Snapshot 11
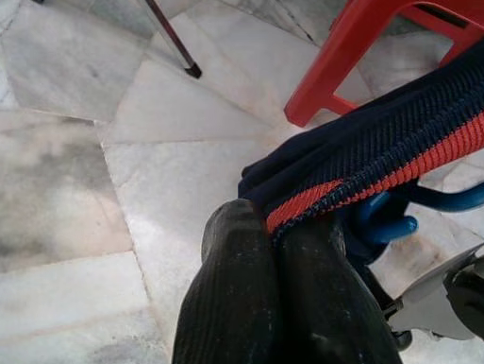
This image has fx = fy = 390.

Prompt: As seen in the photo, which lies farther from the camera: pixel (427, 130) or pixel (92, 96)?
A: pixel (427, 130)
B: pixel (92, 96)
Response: B: pixel (92, 96)

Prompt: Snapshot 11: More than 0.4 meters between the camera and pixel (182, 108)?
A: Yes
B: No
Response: A: Yes

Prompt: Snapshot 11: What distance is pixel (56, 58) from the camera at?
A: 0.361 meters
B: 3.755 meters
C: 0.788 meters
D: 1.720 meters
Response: C: 0.788 meters

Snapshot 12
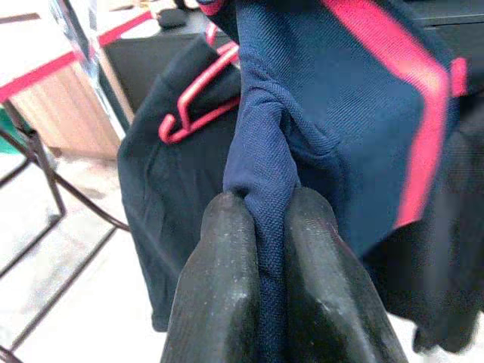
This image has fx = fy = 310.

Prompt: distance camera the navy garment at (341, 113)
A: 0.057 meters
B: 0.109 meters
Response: B: 0.109 meters

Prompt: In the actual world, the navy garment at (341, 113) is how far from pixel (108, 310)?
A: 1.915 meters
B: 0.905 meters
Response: B: 0.905 meters

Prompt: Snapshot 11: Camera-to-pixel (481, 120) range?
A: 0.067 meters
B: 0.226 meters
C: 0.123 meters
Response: A: 0.067 meters

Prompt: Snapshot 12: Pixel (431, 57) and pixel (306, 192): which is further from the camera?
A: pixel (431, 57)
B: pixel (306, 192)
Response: A: pixel (431, 57)

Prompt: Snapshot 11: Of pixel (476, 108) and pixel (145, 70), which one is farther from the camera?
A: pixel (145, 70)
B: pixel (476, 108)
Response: A: pixel (145, 70)

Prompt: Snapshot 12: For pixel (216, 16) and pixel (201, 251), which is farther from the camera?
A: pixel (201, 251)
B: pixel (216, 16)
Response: B: pixel (216, 16)

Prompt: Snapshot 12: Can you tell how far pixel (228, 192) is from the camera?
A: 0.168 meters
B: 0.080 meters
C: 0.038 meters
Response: B: 0.080 meters

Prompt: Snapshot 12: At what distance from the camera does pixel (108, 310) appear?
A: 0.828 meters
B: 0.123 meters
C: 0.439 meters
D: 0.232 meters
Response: A: 0.828 meters

